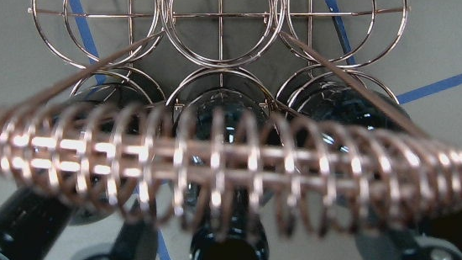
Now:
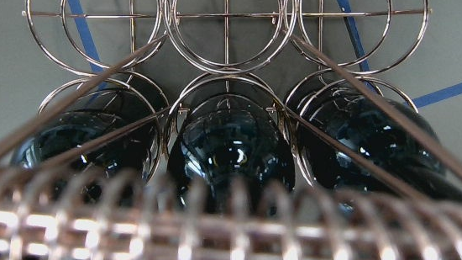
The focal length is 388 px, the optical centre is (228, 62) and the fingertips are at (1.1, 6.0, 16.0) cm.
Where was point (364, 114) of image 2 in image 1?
[346, 102]
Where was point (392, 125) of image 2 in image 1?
[372, 113]
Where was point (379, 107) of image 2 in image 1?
[360, 93]
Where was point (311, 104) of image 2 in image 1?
[299, 96]
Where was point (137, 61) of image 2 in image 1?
[135, 57]
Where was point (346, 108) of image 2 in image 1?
[330, 98]
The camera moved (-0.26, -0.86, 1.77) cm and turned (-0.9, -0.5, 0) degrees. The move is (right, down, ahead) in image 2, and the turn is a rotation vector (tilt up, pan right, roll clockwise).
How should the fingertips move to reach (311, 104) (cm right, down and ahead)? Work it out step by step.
Same point in image 1: (299, 96)
Lens distortion: small
With the camera's turn undone = (299, 96) rotated by (0.9, 0.5, 0) degrees = (302, 90)
Parallax in y = 90 - 104 = -14 px
Pixels from centre = 90 - 62 = 28 px
Depth = (focal length * move down - pixels from centre * move ahead) / parallax = (388 * (-0.86) - 28 * 1.77) / (-14) = (-333.68 - 49.56) / (-14) = -383.24 / (-14) = 27.4 cm
Right of the camera = (x - centre x) * depth / focal length = (311 - 228) * 27.4 / 388 = 5.9 cm
Down from the camera = (y - centre y) * depth / focal length = (104 - 62) * 27.4 / 388 = 3.0 cm
From the fingertips = (right, down, depth) - fingertips = (5.9, 3.0, 27.4) - (1.1, 6.0, 16.0) = (4.8, -3.0, 11.4) cm
Between the fingers? no
